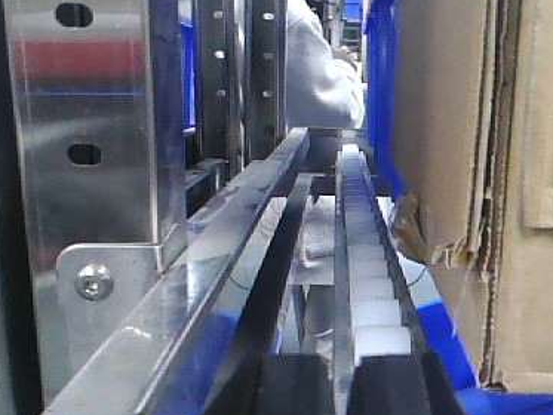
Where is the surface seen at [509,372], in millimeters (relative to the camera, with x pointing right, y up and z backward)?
(71, -50, -220)

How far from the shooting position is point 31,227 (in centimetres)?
27.8

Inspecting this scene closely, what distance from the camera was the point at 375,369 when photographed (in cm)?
9.3

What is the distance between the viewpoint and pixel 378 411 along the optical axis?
8.6 centimetres

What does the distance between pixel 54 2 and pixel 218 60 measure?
0.627 m

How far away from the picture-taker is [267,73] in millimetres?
908

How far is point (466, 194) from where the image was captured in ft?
0.761

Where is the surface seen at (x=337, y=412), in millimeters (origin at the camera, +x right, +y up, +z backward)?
(8, -26, -93)

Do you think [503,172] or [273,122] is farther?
[273,122]

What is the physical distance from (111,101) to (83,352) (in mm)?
99

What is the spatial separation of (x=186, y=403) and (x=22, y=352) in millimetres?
135

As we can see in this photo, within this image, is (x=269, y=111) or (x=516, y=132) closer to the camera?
(x=516, y=132)

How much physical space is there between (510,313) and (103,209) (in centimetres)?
14.8

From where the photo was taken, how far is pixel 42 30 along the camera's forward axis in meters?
0.252

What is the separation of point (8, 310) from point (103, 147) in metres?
0.075

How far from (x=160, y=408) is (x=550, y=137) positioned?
0.130 metres

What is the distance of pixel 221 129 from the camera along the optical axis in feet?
2.869

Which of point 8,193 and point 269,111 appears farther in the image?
point 269,111

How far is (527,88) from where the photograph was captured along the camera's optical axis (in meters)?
0.206

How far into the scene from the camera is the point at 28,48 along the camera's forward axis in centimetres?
25.4

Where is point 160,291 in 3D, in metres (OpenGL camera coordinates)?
(-0.036, -0.026, -0.230)
